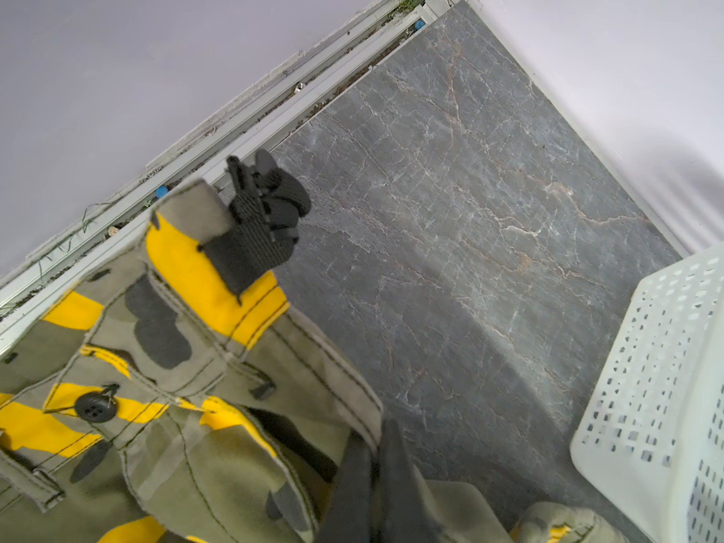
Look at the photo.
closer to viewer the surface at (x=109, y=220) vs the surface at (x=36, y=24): surface at (x=36, y=24)
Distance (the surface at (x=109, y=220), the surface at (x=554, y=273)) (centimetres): 39.9
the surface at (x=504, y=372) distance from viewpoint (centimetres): 26.4
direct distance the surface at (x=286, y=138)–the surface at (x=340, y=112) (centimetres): 5.3
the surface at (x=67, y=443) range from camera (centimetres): 17.4
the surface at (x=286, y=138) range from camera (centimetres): 25.2
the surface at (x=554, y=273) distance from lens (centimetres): 29.1
